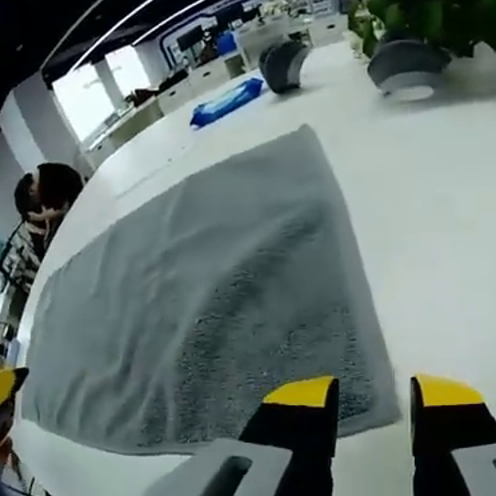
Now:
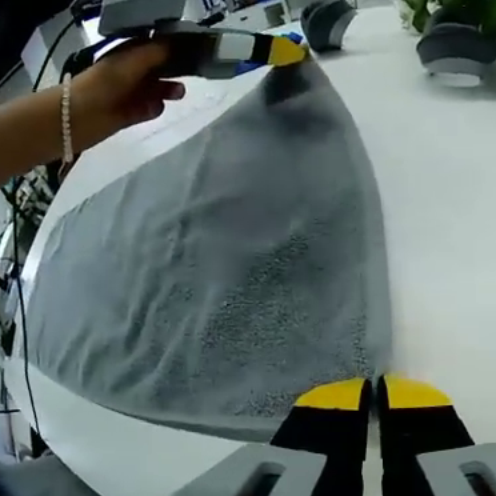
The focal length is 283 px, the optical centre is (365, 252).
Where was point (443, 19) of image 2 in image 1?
[389, 40]
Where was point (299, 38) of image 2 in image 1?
[259, 82]
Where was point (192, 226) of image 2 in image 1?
[173, 262]
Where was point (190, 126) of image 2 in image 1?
[164, 178]
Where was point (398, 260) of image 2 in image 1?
[375, 265]
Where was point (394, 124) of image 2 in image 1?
[356, 145]
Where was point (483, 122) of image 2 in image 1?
[440, 127]
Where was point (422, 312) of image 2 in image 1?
[407, 309]
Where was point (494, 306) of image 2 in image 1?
[479, 290]
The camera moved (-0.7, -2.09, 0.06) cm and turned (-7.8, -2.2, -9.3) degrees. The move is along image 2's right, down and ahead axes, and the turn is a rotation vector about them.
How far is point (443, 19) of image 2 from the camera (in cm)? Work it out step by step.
Same point in image 1: (389, 40)
Lens distortion: too large to triangulate
Estimated depth ≈ 31.4 cm
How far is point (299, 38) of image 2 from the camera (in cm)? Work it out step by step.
Same point in image 1: (259, 82)
Lens distortion: too large to triangulate
Estimated depth ≈ 44.7 cm
